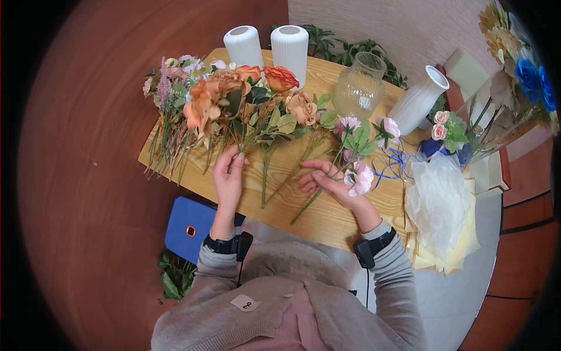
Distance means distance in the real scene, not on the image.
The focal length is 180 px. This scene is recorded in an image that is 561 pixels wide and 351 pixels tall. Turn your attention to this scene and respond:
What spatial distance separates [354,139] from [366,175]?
0.082 meters

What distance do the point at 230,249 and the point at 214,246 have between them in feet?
0.133

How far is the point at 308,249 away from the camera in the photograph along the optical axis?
56.3 cm

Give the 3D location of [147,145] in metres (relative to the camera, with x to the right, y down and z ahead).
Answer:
(-0.529, -0.116, 0.488)

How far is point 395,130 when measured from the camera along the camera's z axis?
0.297m

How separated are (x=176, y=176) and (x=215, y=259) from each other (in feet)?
0.921

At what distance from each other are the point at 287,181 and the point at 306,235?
0.134 m

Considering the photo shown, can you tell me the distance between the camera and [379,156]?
449 mm

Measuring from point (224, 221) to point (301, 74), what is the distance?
438 millimetres

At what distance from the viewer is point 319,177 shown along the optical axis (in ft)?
1.193

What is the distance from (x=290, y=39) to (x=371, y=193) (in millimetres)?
435

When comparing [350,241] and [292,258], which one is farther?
[292,258]

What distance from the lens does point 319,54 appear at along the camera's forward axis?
144.9 centimetres

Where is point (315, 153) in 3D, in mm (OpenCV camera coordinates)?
(60, -60, 460)

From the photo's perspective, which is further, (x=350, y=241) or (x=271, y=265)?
(x=271, y=265)

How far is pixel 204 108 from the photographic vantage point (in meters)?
0.197

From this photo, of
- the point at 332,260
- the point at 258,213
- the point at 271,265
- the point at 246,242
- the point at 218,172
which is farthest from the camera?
the point at 332,260

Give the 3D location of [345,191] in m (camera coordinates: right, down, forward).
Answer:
(0.105, 0.029, 0.340)

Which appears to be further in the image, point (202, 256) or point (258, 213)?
point (258, 213)

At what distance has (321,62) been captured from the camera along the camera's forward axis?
0.555 meters

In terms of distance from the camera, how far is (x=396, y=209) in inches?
16.29

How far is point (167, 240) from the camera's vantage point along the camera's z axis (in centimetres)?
67.5

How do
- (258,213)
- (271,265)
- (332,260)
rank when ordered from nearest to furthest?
(258,213), (271,265), (332,260)
